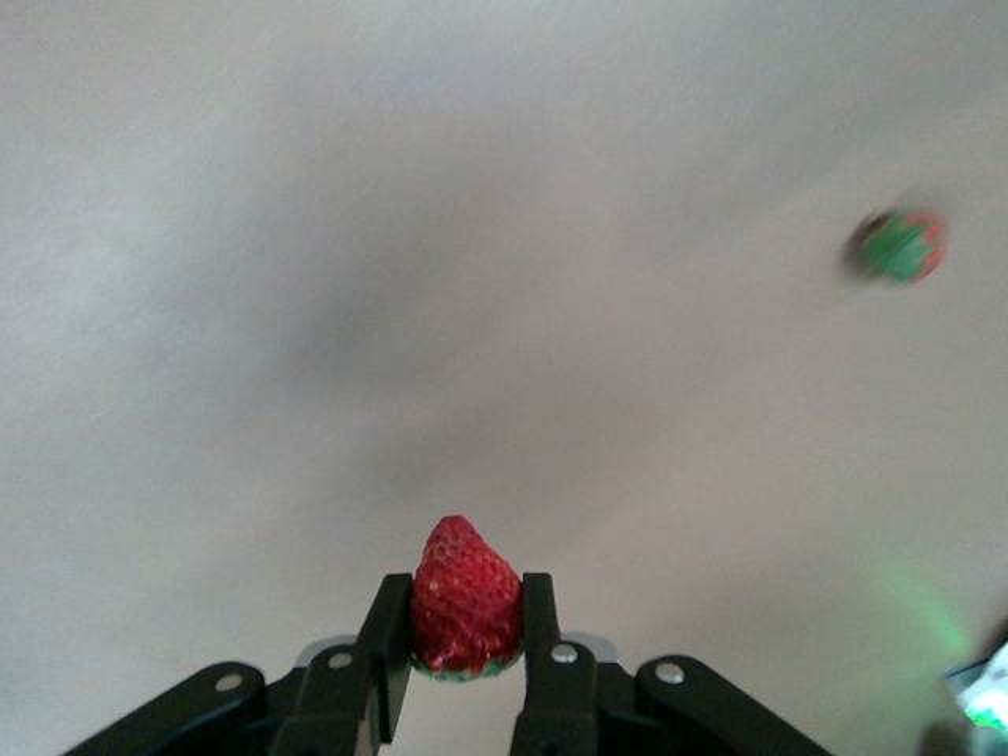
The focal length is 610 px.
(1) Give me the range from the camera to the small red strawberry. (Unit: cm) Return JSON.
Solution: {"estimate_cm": 14}
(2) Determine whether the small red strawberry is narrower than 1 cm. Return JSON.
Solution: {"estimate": false}
